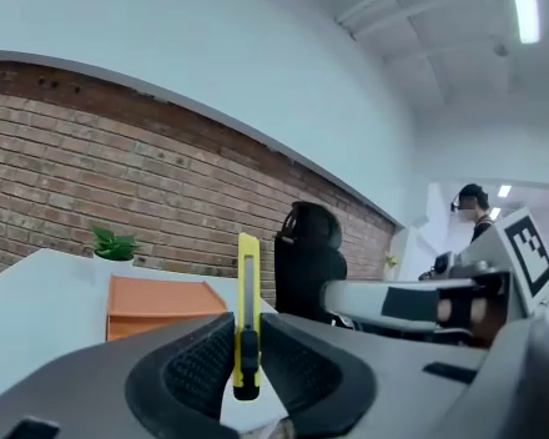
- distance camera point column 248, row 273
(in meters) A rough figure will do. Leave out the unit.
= 0.11
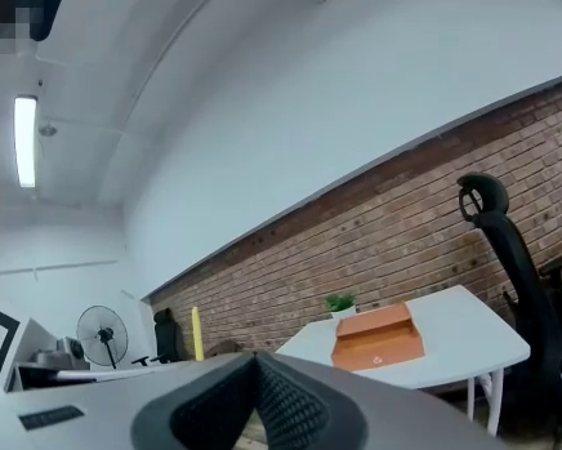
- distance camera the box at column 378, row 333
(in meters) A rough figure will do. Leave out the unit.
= 0.53
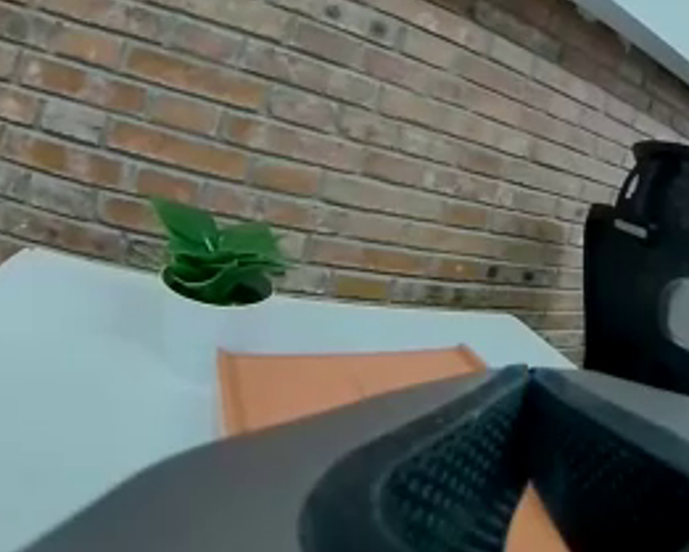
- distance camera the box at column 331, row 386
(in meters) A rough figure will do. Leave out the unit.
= 0.36
